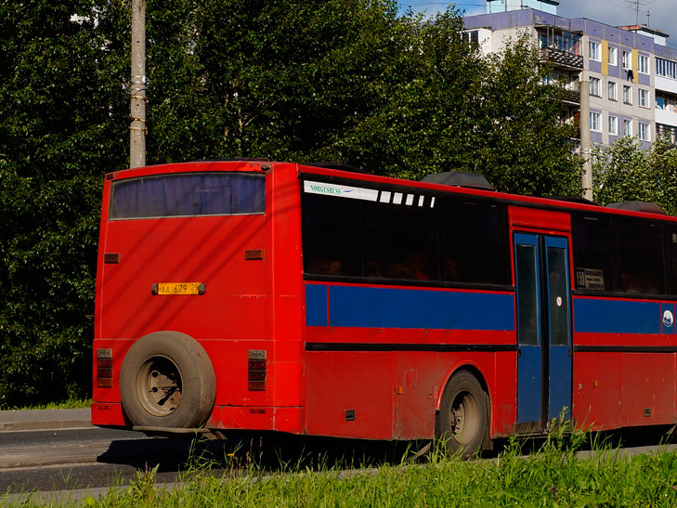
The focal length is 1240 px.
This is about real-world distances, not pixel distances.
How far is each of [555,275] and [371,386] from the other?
4.03 meters

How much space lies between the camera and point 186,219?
1289 centimetres

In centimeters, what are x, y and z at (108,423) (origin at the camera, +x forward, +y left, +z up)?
(1303, 238, -175)

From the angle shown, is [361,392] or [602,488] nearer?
[602,488]

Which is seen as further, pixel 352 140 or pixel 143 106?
pixel 352 140

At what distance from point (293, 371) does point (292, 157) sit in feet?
55.3

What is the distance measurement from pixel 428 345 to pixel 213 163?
3.12 m

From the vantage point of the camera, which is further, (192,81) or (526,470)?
(192,81)

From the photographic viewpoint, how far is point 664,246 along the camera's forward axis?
1808cm

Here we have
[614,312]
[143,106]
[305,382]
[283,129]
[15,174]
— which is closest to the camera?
[305,382]

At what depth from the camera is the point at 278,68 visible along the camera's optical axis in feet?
97.4

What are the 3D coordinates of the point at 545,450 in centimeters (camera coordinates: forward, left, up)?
(982, -165, -157)

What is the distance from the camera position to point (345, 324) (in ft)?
41.7

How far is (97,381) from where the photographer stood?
43.6ft

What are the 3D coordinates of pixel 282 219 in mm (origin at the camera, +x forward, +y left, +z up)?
(12349, 550, 340)

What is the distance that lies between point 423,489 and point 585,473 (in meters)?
1.48

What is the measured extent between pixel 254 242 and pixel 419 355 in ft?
7.95

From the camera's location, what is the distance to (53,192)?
80.4 feet

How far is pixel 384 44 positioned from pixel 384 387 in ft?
75.3

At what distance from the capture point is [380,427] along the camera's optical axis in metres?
13.1

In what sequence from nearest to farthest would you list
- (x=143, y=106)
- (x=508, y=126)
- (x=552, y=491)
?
(x=552, y=491)
(x=143, y=106)
(x=508, y=126)

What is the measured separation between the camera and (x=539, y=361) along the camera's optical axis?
15512 millimetres

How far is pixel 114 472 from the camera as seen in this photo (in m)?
12.7
